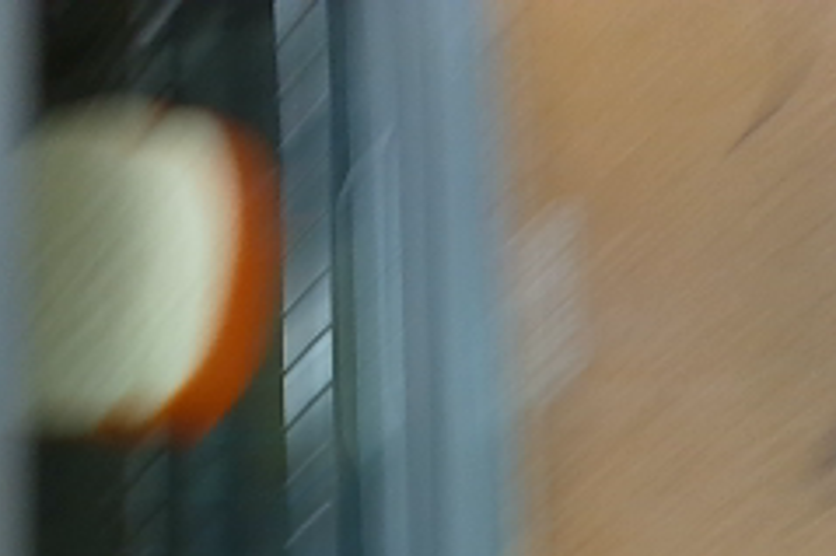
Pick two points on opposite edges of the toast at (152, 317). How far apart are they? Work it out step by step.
Real size ≈ 10.3 cm
Endpoints: (152, 103), (152, 435)
Size in pixels = 435 − 103 = 332 px
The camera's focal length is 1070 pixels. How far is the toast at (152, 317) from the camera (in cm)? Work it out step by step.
Depth = focal length × real size / size in pixels = 1070 × 10.3 / 332 = 33.2 cm
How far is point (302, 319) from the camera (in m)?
0.323
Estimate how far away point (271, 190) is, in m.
0.319
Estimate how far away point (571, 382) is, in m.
0.406
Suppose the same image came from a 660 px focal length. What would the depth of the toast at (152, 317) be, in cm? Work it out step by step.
Depth = focal length × real size / size in pixels = 660 × 10.3 / 332 = 20.5 cm
